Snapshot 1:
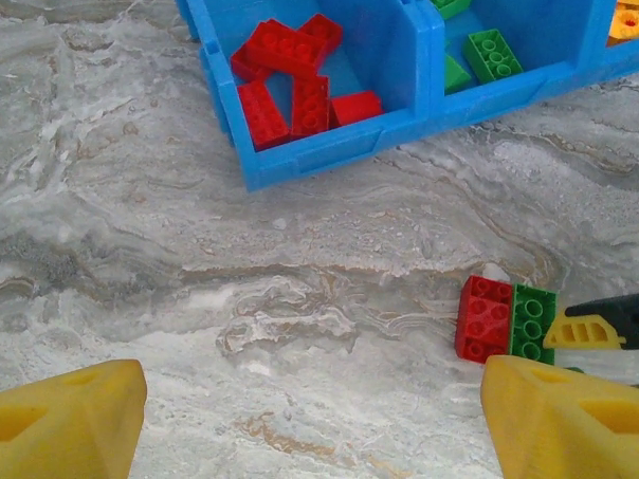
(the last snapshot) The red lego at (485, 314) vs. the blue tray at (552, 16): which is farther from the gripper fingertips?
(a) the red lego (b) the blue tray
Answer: b
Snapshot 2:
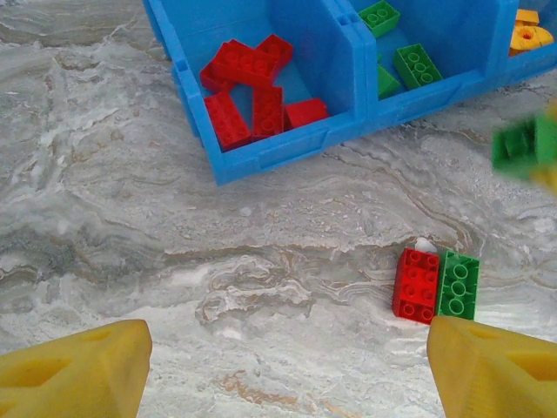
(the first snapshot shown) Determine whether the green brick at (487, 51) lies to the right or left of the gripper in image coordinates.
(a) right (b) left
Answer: a
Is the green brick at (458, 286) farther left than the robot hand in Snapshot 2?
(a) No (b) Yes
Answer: a
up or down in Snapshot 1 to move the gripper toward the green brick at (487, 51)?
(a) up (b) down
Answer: a
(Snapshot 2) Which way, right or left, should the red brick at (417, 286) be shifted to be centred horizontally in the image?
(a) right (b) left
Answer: b
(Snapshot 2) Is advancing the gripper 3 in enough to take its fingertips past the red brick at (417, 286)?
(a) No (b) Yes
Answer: a
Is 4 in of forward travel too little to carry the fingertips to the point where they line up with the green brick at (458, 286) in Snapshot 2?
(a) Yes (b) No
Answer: a
